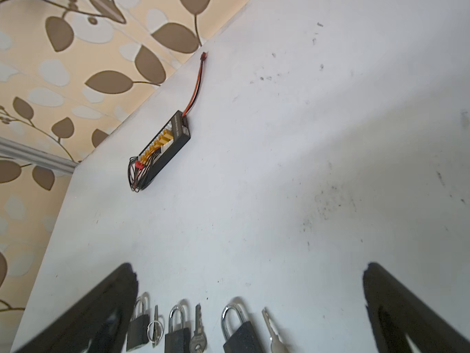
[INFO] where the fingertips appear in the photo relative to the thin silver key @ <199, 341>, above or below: Above.
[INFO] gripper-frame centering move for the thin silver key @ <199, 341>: Left 4.9 cm / down 17.9 cm.
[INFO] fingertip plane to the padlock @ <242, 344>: 4.1 cm.
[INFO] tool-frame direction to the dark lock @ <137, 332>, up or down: Down.
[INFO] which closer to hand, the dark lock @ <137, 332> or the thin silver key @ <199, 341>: The thin silver key.
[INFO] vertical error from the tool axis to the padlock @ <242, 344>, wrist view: Down 14.0 cm.
